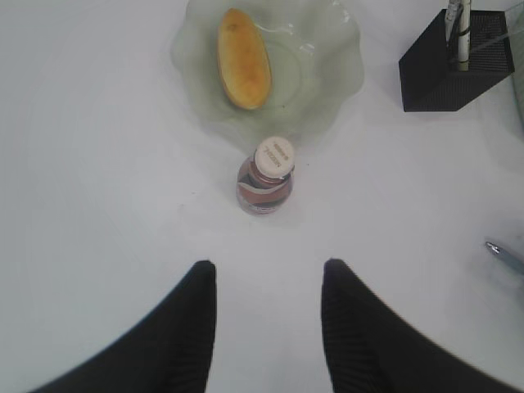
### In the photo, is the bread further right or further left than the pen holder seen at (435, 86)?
Left

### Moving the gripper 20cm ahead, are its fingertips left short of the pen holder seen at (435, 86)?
Yes

